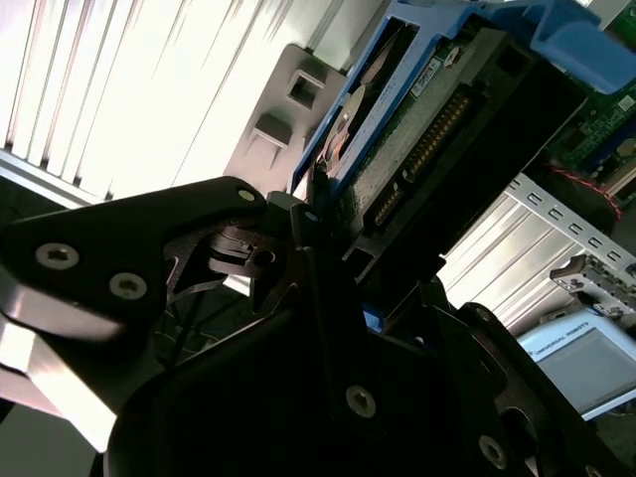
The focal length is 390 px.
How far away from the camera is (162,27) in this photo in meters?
0.380

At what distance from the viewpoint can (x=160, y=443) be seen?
0.175 feet

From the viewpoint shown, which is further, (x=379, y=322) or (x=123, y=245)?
(x=379, y=322)

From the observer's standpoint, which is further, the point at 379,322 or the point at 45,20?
the point at 45,20

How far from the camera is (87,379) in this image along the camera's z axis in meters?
0.063

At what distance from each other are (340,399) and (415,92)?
0.098m

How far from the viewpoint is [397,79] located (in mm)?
136

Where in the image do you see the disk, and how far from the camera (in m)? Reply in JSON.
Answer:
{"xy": [417, 130], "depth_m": 0.111}

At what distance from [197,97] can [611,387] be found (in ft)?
2.365

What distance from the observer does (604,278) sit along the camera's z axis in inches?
14.39

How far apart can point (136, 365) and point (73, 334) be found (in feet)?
0.038

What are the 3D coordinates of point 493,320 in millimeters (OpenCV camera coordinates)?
(56, 27, 124)

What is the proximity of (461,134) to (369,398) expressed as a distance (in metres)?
0.071

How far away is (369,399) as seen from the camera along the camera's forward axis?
68 millimetres

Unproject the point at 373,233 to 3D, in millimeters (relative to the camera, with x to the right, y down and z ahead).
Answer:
(17, -1, 119)

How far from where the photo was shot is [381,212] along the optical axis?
0.387 ft

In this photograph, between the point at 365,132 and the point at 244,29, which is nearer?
the point at 365,132

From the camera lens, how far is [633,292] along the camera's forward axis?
0.372 m
